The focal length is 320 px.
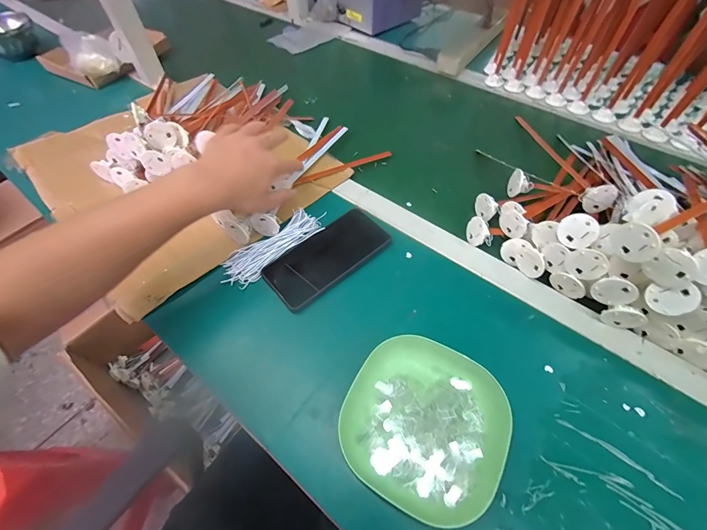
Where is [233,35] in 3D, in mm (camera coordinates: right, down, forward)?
(-325, -624, 877)

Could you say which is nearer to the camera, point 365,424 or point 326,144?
point 365,424

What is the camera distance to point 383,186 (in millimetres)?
514

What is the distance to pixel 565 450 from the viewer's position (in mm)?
302

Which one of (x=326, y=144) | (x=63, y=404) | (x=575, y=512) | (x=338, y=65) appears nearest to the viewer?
(x=575, y=512)

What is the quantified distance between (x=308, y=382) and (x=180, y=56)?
0.860 metres

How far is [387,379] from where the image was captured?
1.102ft

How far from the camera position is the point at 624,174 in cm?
48.0

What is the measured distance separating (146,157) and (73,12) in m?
1.082

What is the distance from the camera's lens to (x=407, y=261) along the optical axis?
421 millimetres

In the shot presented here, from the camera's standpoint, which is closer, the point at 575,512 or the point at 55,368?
the point at 575,512

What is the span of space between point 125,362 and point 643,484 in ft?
3.581

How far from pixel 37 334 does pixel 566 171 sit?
0.695 m

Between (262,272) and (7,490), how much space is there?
1.735 ft

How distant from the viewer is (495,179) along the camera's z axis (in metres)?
0.528

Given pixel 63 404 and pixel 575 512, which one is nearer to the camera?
pixel 575 512

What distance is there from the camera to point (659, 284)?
1.044 ft

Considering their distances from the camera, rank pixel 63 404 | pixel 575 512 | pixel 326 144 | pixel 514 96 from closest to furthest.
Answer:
pixel 575 512 < pixel 326 144 < pixel 514 96 < pixel 63 404

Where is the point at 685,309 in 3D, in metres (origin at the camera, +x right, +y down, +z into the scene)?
(0.323, 0.043, 0.314)

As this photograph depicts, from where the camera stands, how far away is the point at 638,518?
273mm

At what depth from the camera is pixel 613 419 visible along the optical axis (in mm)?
315

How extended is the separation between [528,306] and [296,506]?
0.509 metres

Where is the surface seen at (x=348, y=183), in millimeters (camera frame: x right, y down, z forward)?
(-8, -129, 507)
